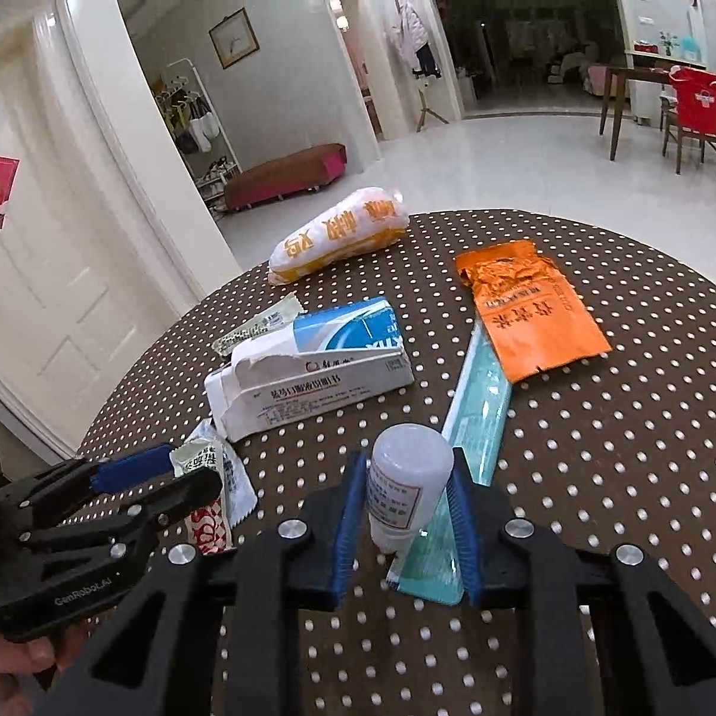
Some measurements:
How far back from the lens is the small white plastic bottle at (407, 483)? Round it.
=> 10 cm.
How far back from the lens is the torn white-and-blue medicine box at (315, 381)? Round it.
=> 18 cm.
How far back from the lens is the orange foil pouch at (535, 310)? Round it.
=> 18 cm.
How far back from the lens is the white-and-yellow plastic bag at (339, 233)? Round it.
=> 26 cm.
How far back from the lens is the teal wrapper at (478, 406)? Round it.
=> 16 cm.
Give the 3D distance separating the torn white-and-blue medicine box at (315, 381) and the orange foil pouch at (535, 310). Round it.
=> About 12 cm, straight-line.
